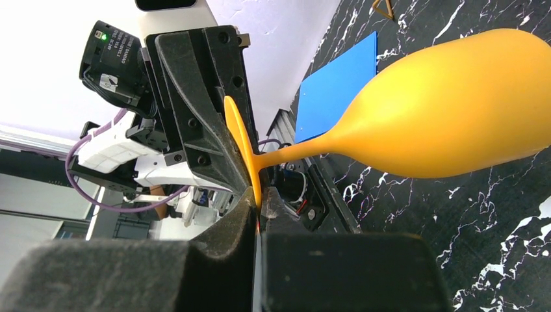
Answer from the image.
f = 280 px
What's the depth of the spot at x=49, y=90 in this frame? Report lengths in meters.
0.648 m
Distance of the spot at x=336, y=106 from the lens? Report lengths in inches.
21.2 in
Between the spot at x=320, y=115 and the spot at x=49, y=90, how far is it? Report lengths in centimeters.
62.7 cm
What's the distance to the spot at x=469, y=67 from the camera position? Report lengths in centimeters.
13.5 cm
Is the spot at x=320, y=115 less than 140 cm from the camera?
Yep
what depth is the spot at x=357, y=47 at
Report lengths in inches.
20.8 in
